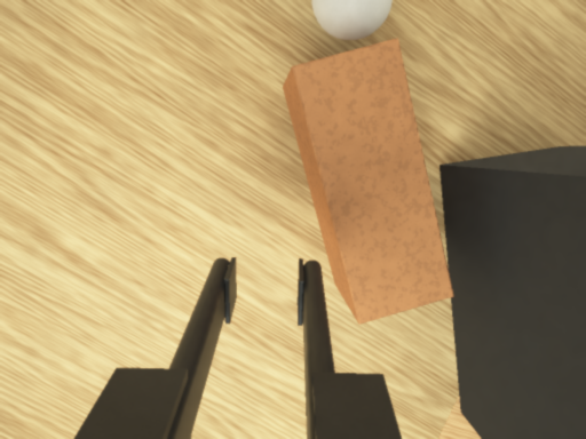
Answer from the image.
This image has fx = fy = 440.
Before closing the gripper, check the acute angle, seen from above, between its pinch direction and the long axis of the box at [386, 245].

roughly 73 deg

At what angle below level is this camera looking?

roughly 80 deg

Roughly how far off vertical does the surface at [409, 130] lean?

roughly 90 deg

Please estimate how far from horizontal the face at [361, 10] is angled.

roughly 35 deg

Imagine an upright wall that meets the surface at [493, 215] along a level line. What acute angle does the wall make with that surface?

roughly 0 deg

